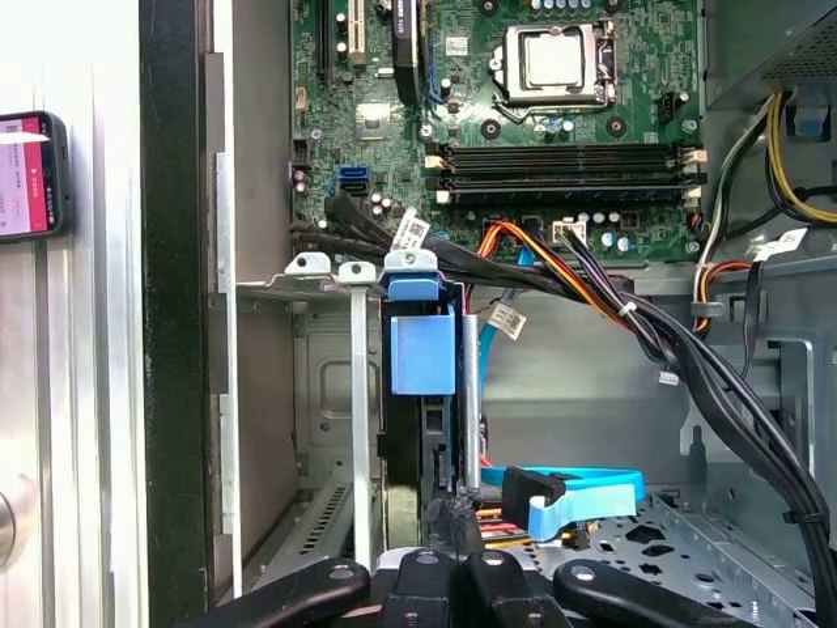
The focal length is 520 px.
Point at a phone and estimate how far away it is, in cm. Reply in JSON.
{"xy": [35, 199], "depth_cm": 32.2}
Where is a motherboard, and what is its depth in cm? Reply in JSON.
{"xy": [542, 114], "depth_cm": 30.8}
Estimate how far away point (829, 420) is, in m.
0.166
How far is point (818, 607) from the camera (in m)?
0.190
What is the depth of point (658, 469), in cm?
32.5
